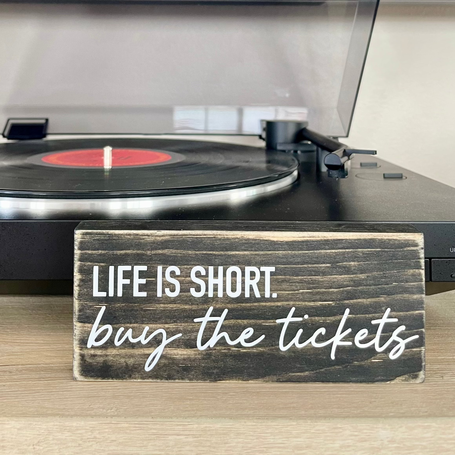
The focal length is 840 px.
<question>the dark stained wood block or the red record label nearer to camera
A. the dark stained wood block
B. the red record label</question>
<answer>A</answer>
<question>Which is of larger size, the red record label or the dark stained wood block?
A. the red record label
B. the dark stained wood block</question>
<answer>B</answer>
